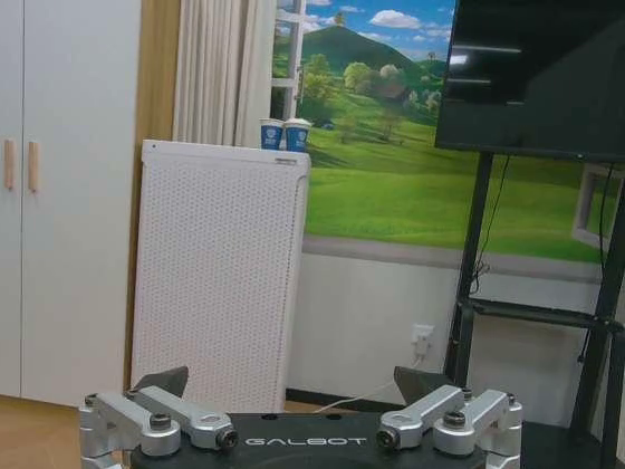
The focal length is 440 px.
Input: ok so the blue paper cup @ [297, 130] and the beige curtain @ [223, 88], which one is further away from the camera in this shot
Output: beige curtain
